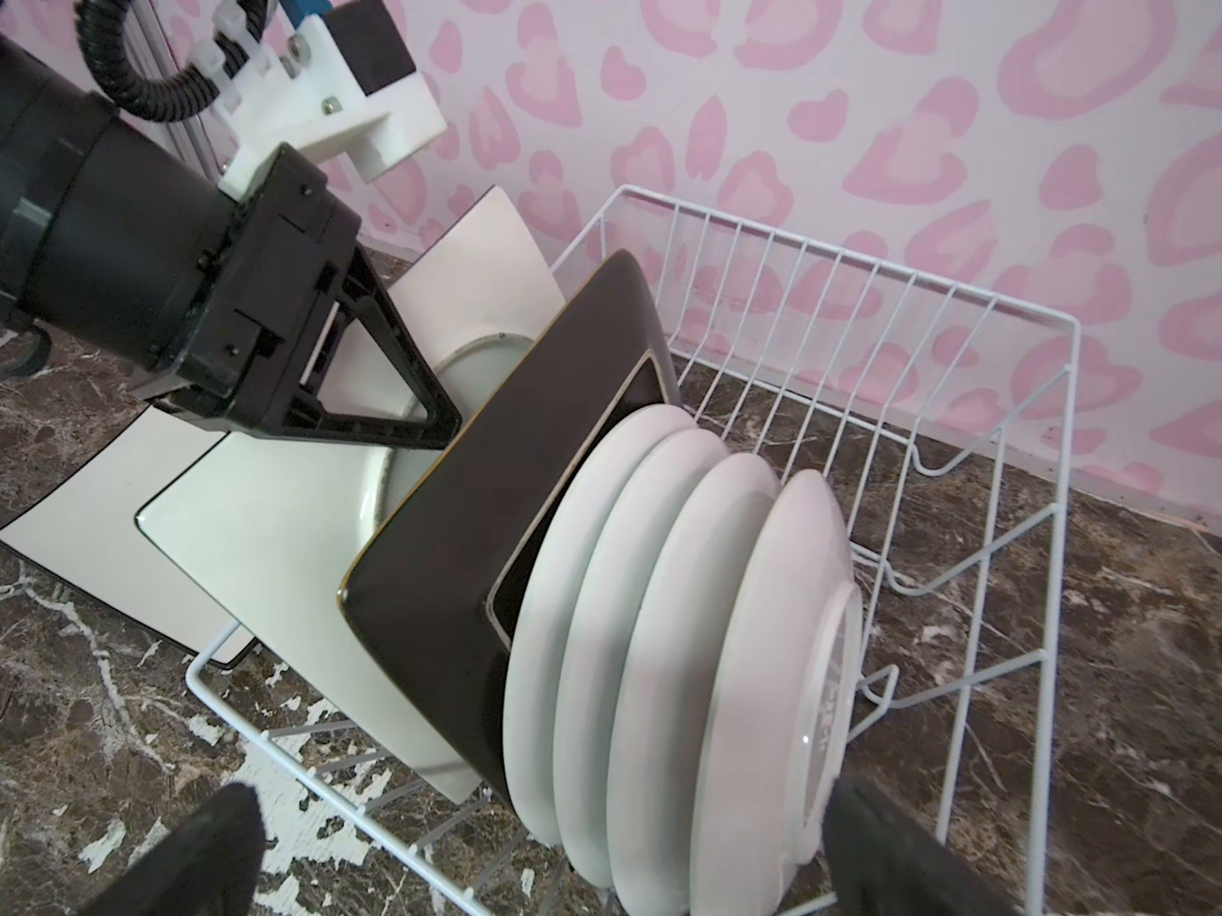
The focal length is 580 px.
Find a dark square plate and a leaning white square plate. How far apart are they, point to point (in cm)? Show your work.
Dark square plate: at (434, 590), depth: about 18.3 cm
Leaning white square plate: at (259, 572), depth: about 19.4 cm
Gap in the image plane: about 6.2 cm
Depth gap = 19.4 - 18.3 = 1.1 cm
Distance = sqrt(gap in the image plane^2 + depth gap^2) = sqrt(6.2^2 + 1.1^2) = 6.3 cm
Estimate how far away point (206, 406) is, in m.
0.170
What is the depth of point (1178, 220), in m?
0.345
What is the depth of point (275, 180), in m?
0.145
